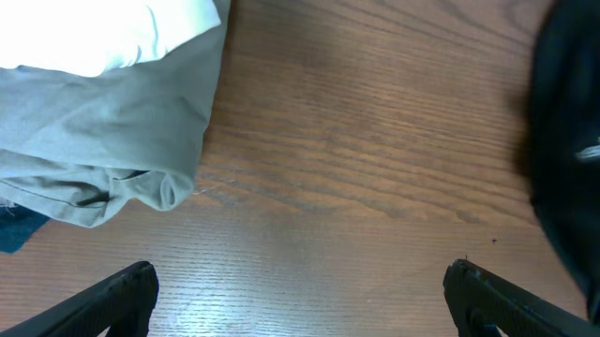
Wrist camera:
- State the up/down offset of the garment at [100, 134] from the gripper's pointing line in the end effector's frame. Report lengths in millimeters. Just the number. Use signs: + is down.
= -15
- The black fabric at [563, 115] closer than 260 mm to the fingertips? Return a boolean.
= false
- Compute the distance along the gripper's forward axis from the finger tips to the garment at [100, 134]. Report lengths in millimeters. Just the number.
= 91
